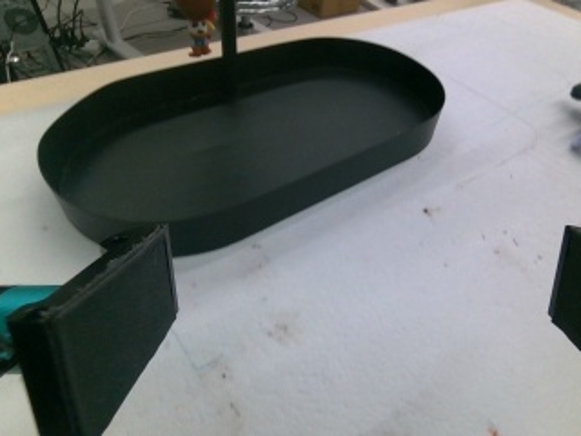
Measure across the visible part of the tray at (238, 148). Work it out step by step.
Actual span: about 29.1 cm
Edges: (54, 192), (444, 95)
Span in pixels = sqrt((444 - 54)^2 + (192 - 95)^2) = 402 px
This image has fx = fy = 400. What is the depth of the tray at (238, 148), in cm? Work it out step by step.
Depth = focal length * actual span / span in pixels = 400 * 29.1 / 402 = 29.0 cm
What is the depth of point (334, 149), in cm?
29.9
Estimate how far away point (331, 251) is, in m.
0.233
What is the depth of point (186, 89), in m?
0.313
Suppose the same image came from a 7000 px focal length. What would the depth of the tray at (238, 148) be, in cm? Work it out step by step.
Depth = focal length * actual span / span in pixels = 7000 * 29.1 / 402 = 506.7 cm
